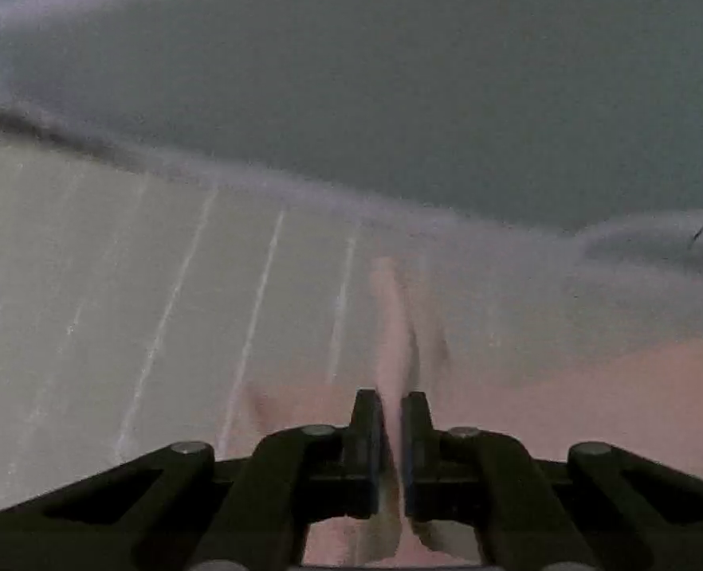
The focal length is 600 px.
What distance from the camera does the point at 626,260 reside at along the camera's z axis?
0.988ft

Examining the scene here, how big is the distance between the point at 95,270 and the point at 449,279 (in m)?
0.171

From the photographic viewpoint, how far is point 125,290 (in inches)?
9.87

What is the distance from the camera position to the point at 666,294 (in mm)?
303

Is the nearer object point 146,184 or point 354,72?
point 354,72

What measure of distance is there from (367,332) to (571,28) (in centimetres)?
15.7

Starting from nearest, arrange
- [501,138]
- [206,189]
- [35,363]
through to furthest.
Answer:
[35,363] < [501,138] < [206,189]

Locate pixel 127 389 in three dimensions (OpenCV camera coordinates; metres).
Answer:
(-0.088, 0.041, 0.219)

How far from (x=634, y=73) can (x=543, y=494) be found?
21.1 centimetres

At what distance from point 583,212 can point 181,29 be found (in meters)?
0.213

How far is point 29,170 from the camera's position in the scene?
0.286 meters

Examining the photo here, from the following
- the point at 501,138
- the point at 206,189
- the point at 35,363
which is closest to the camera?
the point at 35,363

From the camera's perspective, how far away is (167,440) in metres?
0.208

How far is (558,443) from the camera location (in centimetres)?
23.3

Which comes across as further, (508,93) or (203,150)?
(203,150)

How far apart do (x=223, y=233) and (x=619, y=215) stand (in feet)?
0.656

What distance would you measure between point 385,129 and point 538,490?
21.1cm

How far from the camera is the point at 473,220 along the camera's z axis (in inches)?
11.76

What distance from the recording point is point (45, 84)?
0.269 m

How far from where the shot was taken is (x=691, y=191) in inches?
10.40

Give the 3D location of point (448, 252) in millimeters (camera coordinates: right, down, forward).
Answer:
(50, -17, 307)

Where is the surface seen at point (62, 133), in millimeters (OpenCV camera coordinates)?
(-159, -81, 291)

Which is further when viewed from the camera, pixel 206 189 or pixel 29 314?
pixel 206 189
